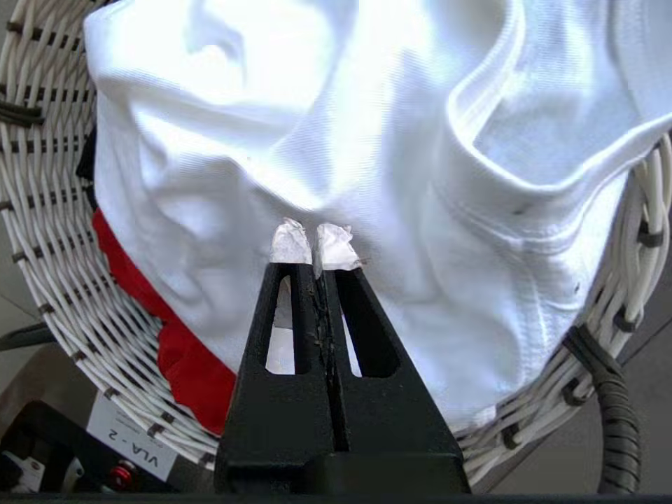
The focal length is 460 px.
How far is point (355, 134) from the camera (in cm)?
13.8
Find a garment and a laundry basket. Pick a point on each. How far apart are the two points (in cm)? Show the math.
Garment: at (463, 149), depth ≈ 11.9 cm
Laundry basket: at (37, 102), depth ≈ 30.8 cm
Gap in the image plane ≈ 21.8 cm
Depth gap = 30.8 − 11.9 = 18.9 cm
Distance = √(gap in the image plane² + depth gap²) = √(21.8² + 18.9²) = 28.9 cm
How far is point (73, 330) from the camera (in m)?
0.344
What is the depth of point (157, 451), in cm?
44.8
